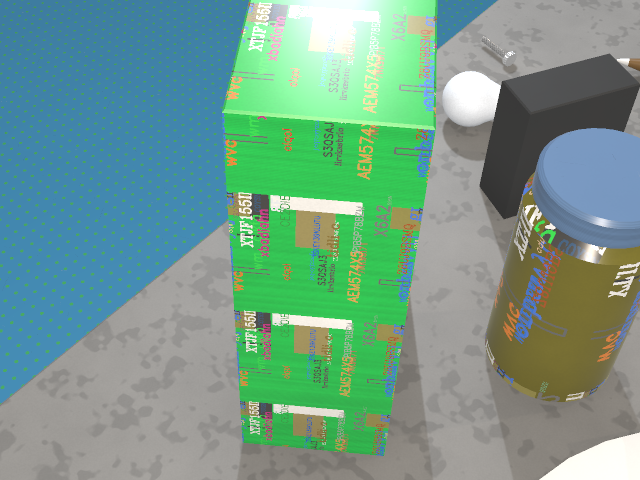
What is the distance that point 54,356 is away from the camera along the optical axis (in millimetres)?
1288

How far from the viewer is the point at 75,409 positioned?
43.7 centimetres

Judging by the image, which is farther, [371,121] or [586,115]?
[586,115]

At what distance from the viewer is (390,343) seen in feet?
1.19

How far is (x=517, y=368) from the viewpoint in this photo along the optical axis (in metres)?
0.43

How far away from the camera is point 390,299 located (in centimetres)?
34.2

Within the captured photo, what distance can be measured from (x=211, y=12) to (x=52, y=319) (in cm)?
75.9

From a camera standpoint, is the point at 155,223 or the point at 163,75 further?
the point at 163,75

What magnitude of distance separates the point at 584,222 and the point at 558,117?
134 mm

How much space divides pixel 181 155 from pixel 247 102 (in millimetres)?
1293

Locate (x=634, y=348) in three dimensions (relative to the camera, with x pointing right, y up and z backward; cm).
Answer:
(15.5, -5.4, -46.9)

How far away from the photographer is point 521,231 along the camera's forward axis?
391 mm

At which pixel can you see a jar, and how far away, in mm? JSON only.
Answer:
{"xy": [570, 268], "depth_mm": 375}

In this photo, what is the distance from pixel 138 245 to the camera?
1.43 m

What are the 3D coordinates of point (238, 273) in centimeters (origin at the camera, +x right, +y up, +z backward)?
(-2.9, -1.2, -33.9)

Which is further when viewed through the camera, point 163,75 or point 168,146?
point 163,75

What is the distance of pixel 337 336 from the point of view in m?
0.36

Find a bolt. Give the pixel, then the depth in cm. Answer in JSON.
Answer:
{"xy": [507, 57], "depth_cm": 61.0}

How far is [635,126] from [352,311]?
30.9 cm
